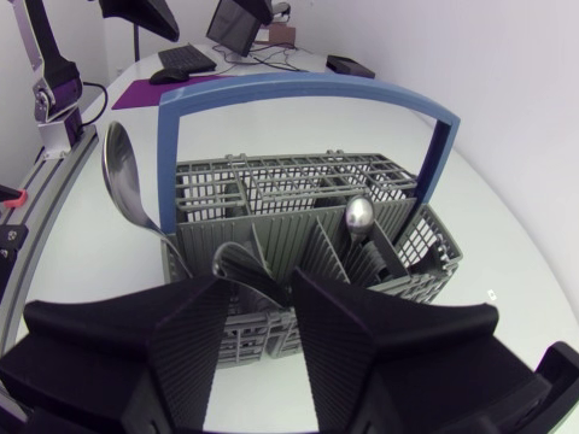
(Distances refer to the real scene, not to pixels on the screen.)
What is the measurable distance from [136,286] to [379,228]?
24.6 centimetres

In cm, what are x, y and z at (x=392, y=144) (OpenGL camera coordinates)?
(24.4, 16.7, -59.4)

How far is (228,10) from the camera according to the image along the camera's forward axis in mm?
955

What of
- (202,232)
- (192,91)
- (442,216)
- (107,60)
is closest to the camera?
(192,91)

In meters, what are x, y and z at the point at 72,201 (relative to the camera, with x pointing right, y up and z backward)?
(-0.321, 0.018, -0.315)

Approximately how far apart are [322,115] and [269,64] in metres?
0.491

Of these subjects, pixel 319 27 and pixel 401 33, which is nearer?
pixel 401 33

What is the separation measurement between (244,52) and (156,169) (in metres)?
0.613

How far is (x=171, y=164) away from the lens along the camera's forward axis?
0.142m

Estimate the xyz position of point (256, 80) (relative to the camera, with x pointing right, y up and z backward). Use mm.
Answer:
(-16, 68, -124)

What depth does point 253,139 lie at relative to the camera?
504mm

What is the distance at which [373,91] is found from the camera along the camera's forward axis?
0.141 meters

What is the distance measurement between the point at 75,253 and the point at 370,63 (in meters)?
1.206

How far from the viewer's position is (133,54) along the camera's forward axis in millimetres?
2060

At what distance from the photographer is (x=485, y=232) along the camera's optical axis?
1.378ft

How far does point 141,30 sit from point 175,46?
1.327 ft

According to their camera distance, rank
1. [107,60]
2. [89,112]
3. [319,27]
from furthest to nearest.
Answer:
1. [107,60]
2. [319,27]
3. [89,112]

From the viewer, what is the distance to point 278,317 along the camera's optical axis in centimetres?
16.0

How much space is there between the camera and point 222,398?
19.5 centimetres

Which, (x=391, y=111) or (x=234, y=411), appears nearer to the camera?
(x=234, y=411)

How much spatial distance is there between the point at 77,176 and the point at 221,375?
385mm

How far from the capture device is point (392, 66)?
0.885 metres

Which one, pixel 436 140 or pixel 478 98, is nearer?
pixel 436 140
